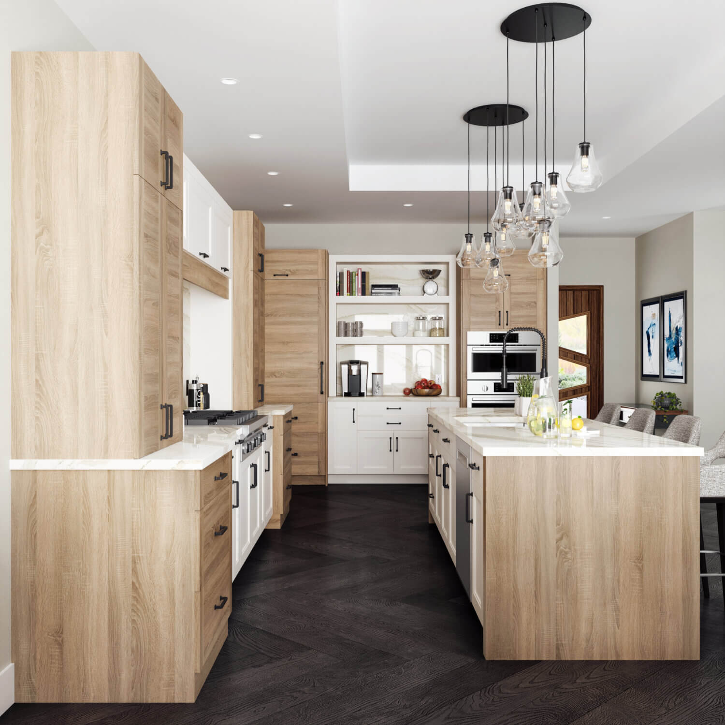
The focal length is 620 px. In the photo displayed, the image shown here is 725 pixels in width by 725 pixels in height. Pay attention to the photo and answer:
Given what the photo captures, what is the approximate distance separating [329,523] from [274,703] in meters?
2.52

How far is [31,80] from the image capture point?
226 centimetres

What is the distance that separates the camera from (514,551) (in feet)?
8.50

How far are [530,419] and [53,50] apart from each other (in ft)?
8.94

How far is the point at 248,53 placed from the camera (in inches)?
119

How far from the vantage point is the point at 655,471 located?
2.59 meters

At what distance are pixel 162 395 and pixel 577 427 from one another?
6.52ft

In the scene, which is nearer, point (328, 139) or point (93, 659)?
point (93, 659)

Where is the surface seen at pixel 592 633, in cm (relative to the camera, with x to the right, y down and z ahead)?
(97, 114, 259)

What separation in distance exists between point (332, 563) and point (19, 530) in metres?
2.00

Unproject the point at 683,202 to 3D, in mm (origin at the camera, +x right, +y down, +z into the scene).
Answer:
(3068, -1530, 5887)

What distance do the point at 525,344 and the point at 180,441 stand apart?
14.0ft

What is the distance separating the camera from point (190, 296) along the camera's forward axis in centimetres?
449

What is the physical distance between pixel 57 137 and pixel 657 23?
289 cm

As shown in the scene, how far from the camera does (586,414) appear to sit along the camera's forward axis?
25.7ft

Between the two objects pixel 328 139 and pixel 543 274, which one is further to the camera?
pixel 543 274

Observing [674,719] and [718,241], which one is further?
[718,241]

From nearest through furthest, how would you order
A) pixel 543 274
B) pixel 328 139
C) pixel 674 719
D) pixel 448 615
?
pixel 674 719
pixel 448 615
pixel 328 139
pixel 543 274

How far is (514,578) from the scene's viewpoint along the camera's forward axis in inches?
102

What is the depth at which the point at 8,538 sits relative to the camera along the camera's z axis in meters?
2.24

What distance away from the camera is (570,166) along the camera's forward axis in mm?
5512

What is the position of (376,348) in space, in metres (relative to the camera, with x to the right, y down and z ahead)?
(0.15, -0.16, 6.83)

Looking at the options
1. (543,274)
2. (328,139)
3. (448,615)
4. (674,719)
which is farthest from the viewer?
(543,274)
